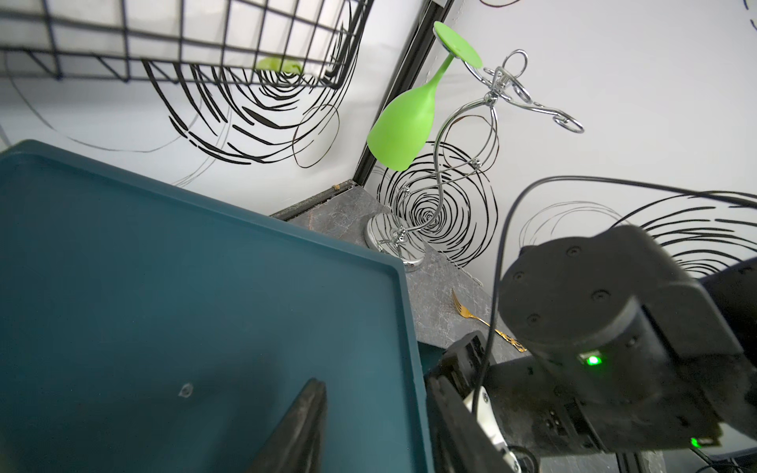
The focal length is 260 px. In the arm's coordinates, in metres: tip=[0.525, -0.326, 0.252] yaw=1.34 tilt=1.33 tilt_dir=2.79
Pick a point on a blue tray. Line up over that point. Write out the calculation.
Blue tray: pixel (159, 288)
Going straight down, the gripper lands at: (334, 423)
Error right in the image ≈ -0.091 m
Error up in the image ≈ 0.038 m
Image right, in the arm's axes = (cos(yaw), sin(yaw)) = (cos(1.34), sin(1.34)) = (0.229, 0.973)
Image up, in the arm's axes = (-sin(yaw), cos(yaw)) = (-0.973, 0.229)
Move = error right × image right + error up × image up = -0.091 × (0.229, 0.973) + 0.038 × (-0.973, 0.229) = (-0.058, -0.080) m
Goal = tip + move = (0.525, -0.326) + (-0.058, -0.080) = (0.467, -0.406) m
Length of the move = √((-0.058)² + (-0.080)²) = 0.099 m
Lined up before the move (within 0.02 m)? 0.099 ≥ 0.02, so no
